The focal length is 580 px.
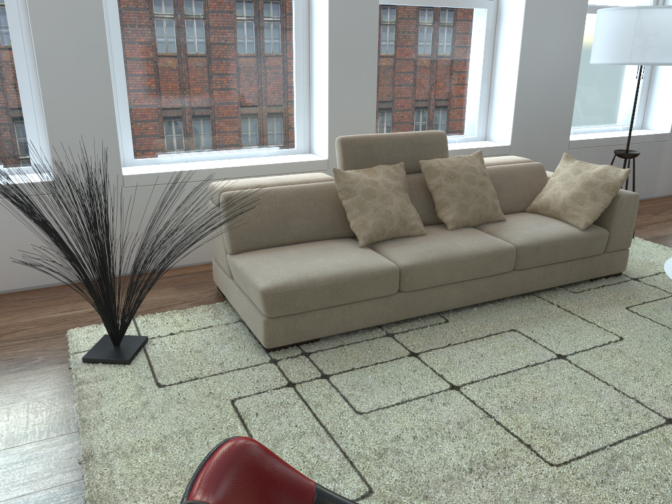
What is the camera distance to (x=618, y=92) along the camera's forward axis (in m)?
5.88

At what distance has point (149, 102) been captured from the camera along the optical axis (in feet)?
13.0

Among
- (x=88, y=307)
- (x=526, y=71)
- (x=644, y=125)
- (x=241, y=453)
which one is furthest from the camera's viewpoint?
(x=644, y=125)

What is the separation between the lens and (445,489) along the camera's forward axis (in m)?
1.98

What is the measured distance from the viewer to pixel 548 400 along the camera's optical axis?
2.50m

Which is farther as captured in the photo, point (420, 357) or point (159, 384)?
point (420, 357)

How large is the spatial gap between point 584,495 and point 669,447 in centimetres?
49

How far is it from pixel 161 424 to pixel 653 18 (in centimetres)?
383

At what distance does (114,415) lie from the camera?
7.80 feet

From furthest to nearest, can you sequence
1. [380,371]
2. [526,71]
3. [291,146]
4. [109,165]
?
[526,71] > [291,146] > [109,165] > [380,371]

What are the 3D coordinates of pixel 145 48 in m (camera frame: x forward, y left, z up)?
(3.85, 1.26, 1.35)

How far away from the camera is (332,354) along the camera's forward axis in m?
2.87

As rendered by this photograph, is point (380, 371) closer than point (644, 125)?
Yes

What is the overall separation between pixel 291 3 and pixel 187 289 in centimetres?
217

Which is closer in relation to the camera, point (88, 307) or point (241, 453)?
point (241, 453)

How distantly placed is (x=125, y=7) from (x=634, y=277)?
377 cm

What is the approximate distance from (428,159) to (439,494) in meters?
2.30

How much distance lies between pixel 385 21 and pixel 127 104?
2.06 meters

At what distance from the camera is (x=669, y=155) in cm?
600

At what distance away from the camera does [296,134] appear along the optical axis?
4.49 metres

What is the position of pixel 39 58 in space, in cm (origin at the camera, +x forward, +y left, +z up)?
(332, 169, 111)

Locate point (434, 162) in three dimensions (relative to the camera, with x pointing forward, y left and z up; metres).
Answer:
(3.66, -0.62, 0.56)

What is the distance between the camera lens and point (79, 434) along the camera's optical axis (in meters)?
2.29
